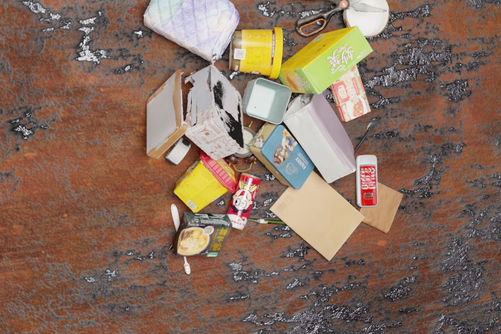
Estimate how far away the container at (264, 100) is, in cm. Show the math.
Edges: (243, 92), (287, 107)
Real size ≈ 10.8 cm
Size in the image = sqrt((287 - 243)^2 + (107 - 92)^2) = 46 px
Focal length ≈ 490 px
Distance = focal length * real size / size in the image = 490 * 10.8 / 46 = 115.0 cm
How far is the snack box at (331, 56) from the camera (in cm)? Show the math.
Edges: (289, 88), (360, 31)
Real size ≈ 20.8 cm
Size in the image = sqrt((360 - 289)^2 + (88 - 31)^2) = 91 px
Distance = focal length * real size / size in the image = 490 * 20.8 / 91 = 112.0 cm
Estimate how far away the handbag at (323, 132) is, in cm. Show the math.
Edges: (295, 97), (350, 173)
Real size ≈ 22.9 cm
Size in the image = sqrt((350 - 295)^2 + (173 - 97)^2) = 94 px
Distance = focal length * real size / size in the image = 490 * 22.9 / 94 = 119.4 cm
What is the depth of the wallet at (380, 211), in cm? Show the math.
Edges: (389, 187), (371, 226)
Real size ≈ 11.5 cm
Size in the image = sqrt((389 - 371)^2 + (226 - 187)^2) = 43 px
Distance = focal length * real size / size in the image = 490 * 11.5 / 43 = 131.0 cm
